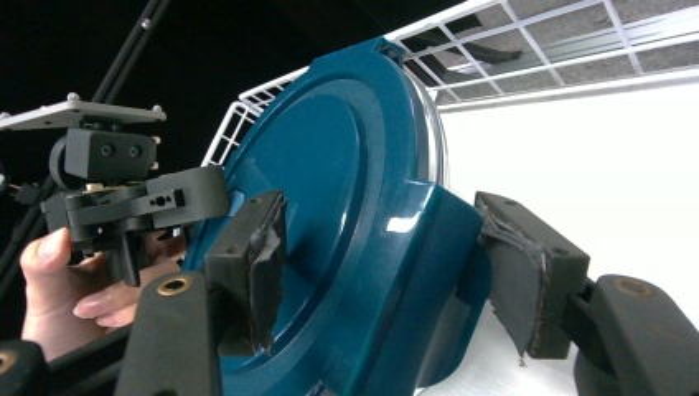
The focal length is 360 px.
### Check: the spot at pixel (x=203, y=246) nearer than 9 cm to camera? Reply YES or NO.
NO

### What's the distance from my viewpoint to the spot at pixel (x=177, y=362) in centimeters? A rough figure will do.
It's 5 cm away.

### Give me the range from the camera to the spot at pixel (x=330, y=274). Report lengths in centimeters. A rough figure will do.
Roughly 8 cm.

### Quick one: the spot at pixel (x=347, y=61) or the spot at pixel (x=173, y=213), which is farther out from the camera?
the spot at pixel (x=173, y=213)

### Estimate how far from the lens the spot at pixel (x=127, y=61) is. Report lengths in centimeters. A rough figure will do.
That's 91 cm.

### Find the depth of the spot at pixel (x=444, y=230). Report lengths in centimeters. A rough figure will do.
That's 7 cm.

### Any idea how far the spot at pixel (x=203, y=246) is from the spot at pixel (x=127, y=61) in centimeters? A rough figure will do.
Approximately 95 cm.

